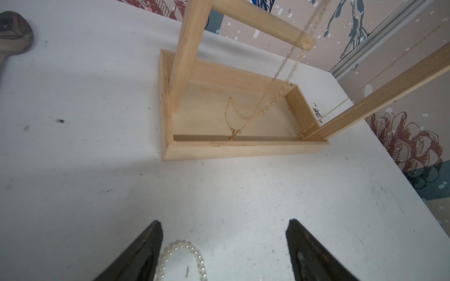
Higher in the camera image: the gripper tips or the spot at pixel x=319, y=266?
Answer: In the camera image, the gripper tips appear higher than the spot at pixel x=319, y=266.
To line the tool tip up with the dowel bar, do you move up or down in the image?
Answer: It's up.
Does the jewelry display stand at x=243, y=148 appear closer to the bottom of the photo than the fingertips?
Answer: No.
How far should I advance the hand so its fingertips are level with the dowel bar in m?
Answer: Something like 0.113 meters.
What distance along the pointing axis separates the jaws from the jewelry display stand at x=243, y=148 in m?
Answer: I'd say 0.124 meters.
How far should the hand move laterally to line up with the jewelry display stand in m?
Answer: 0.026 meters to the right.
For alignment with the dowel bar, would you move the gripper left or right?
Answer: Hmm, right.
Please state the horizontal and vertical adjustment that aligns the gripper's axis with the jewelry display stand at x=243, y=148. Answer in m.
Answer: Go 0.026 meters to the right and 0.022 meters down.
